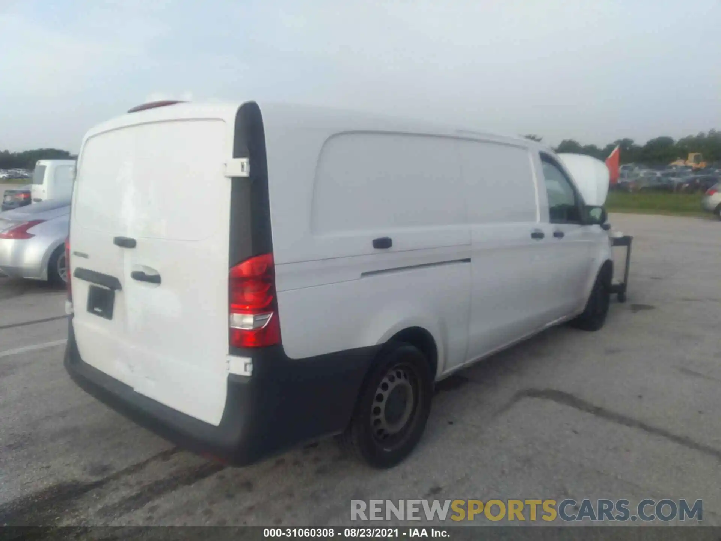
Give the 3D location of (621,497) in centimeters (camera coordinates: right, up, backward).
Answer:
(145, -126, -323)

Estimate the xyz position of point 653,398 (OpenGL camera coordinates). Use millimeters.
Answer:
(2307, -1008, -4566)

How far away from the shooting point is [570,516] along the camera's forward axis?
307 cm

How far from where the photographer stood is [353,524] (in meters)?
2.97

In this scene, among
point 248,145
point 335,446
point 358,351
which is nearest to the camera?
point 248,145

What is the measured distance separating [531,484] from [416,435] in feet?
2.38

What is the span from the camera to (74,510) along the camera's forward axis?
3.01 meters

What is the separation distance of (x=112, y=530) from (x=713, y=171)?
54.8 metres

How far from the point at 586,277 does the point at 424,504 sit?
3494 mm

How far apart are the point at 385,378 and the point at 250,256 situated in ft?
4.00

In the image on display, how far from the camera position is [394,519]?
3039 millimetres

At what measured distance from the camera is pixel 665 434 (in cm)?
395

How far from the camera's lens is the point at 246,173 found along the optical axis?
2.54 meters

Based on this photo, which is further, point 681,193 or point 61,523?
point 681,193

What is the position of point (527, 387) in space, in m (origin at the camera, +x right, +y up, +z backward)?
(1.36, -0.96, -4.74)

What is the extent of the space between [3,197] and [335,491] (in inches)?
649

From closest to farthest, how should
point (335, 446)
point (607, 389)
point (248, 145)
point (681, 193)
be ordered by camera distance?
point (248, 145)
point (335, 446)
point (607, 389)
point (681, 193)

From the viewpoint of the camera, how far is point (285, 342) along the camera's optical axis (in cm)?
269

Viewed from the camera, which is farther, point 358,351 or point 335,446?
point 335,446

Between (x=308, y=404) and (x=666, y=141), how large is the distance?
83099 millimetres

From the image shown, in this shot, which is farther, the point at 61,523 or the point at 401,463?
the point at 401,463

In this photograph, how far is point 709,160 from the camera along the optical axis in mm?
65750

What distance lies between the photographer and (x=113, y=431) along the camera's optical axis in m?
3.86
